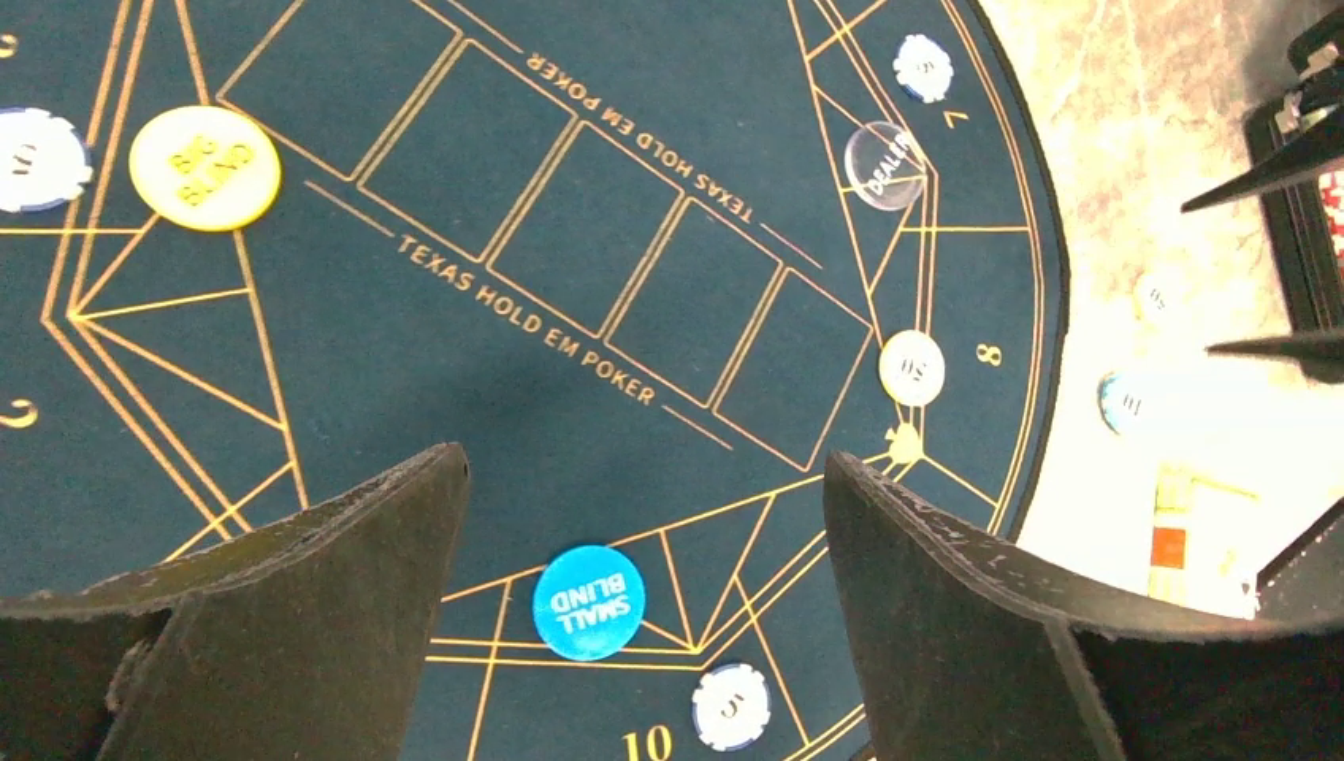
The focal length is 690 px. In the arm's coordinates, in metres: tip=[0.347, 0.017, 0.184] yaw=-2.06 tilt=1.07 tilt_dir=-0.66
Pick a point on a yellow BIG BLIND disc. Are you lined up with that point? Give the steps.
Yellow BIG BLIND disc: at (203, 159)
Going straight down, the gripper lands at: (543, 476)
Offset right in the picture ≈ -0.142 m
Offset up in the picture ≈ 0.123 m
Picture right, in the arm's axes = (cos(yaw), sin(yaw)) = (cos(-2.06), sin(-2.06)) = (-0.470, -0.883)
Picture up, in the arm's axes = (-sin(yaw), cos(yaw)) = (0.883, -0.470)
Move = offset right × picture right + offset up × picture up = -0.142 × (-0.470, -0.883) + 0.123 × (0.883, -0.470) = (0.175, 0.068) m
Goal = tip + move = (0.347, 0.017) + (0.175, 0.068) = (0.522, 0.085) m
Length of the move = √(0.175² + 0.068²) = 0.188 m
Lined up (within 0.02 m)? 0.188 ≥ 0.02, so no
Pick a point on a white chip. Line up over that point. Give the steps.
White chip: at (729, 701)
Going straight down, the gripper lands at: (543, 476)
Offset right in the picture ≈ 0.092 m
Offset up in the picture ≈ -0.104 m
Picture right, in the arm's axes = (cos(yaw), sin(yaw)) = (cos(-2.06), sin(-2.06)) = (-0.470, -0.883)
Picture up, in the arm's axes = (-sin(yaw), cos(yaw)) = (0.883, -0.470)
Move = offset right × picture right + offset up × picture up = 0.092 × (-0.470, -0.883) + (-0.104) × (0.883, -0.470) = (-0.135, -0.032) m
Goal = tip + move = (0.347, 0.017) + (-0.135, -0.032) = (0.212, -0.015) m
Length of the move = √((-0.135)² + (-0.032)²) = 0.139 m
Lined up already (within 0.02 m)? 0.139 ≥ 0.02, so no
